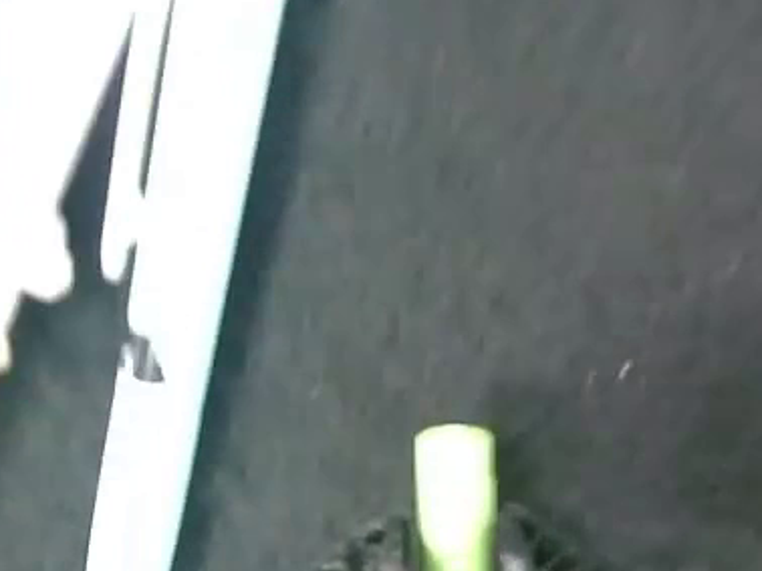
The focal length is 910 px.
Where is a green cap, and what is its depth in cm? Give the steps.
Location: (450, 452)
Endpoints: (418, 527), (494, 527)
Apparent size = 494 - 418 = 76 px
True size ≈ 1.0 cm
Distance = focal length * true size / apparent size = 910 * 1.0 / 76 = 12.0 cm
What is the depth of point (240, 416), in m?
0.133
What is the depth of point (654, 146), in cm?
11.5
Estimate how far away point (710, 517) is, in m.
0.137
